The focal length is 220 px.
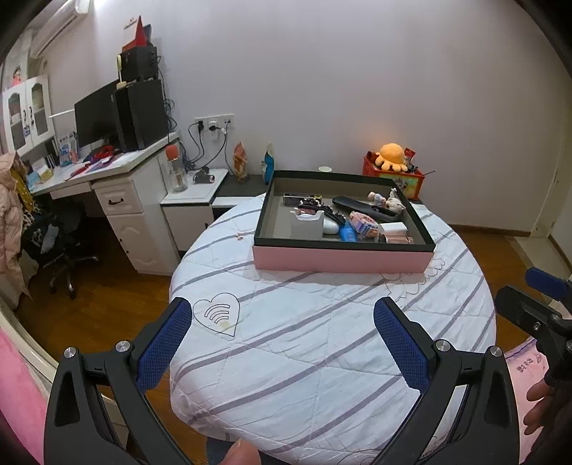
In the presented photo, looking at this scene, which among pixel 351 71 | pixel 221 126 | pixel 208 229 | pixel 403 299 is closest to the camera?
pixel 403 299

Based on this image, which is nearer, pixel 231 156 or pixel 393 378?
pixel 393 378

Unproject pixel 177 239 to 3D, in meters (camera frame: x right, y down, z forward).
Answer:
(-0.623, 0.027, 1.227)

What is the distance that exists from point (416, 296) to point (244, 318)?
0.829 feet

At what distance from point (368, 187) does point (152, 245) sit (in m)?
1.081

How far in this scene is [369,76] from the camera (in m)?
0.911

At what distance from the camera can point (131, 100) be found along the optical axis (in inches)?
29.04

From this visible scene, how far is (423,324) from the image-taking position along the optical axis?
0.782 ft

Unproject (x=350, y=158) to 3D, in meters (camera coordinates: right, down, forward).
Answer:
(0.429, -0.465, 1.240)

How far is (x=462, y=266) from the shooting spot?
12.17 inches

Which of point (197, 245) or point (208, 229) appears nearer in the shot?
point (197, 245)

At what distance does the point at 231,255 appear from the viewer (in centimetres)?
35.0

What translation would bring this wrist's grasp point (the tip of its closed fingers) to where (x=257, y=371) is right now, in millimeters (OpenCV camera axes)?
(-25, 116, 79)

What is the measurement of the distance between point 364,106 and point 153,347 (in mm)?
1344

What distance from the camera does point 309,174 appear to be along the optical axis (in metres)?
0.473

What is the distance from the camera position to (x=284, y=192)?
495mm

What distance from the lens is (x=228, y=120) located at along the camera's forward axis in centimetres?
113.4

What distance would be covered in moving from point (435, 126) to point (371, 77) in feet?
1.741

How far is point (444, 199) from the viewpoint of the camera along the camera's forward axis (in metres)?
1.336

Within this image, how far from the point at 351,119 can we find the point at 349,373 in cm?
125.1

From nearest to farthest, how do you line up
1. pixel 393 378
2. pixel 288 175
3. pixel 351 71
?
1. pixel 393 378
2. pixel 288 175
3. pixel 351 71

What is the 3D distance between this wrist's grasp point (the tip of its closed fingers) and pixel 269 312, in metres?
0.156

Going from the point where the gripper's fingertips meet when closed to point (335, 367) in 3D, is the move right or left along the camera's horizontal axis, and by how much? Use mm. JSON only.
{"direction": "right", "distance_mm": 62}

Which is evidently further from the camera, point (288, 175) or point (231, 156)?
point (231, 156)

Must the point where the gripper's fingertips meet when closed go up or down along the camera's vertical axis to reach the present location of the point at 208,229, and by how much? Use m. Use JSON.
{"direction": "up", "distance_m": 0.046}

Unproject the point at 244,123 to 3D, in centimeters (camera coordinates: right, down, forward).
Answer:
(-20.7, -64.6, 114.8)

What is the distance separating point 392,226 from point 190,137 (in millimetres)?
1276
